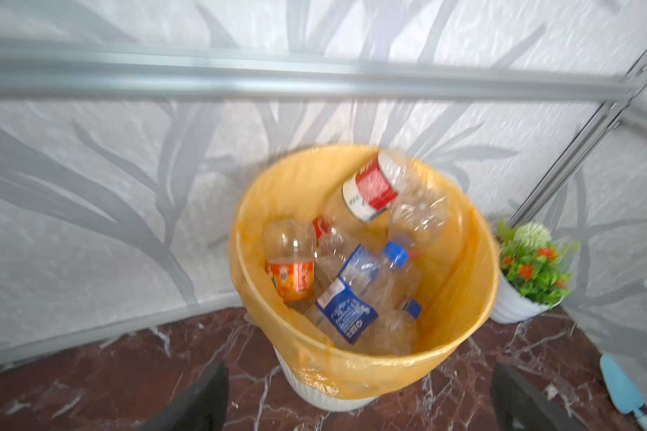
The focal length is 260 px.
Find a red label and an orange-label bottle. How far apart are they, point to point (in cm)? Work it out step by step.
Red label: at (377, 193), depth ≈ 33.1 cm
Orange-label bottle: at (291, 276), depth ≈ 31.1 cm
Offset across the image ≈ 13.9 cm
Depth offset = 33.1 − 31.1 = 2.0 cm
Distance = √(offset across the image² + depth offset²) = √(13.9² + 2.0²) = 14.0 cm
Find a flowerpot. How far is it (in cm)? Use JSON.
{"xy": [515, 309], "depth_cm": 50.1}
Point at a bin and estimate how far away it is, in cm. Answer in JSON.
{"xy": [291, 191], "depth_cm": 34.5}
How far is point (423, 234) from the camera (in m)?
0.353
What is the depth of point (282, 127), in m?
0.331
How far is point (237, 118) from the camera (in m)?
0.304
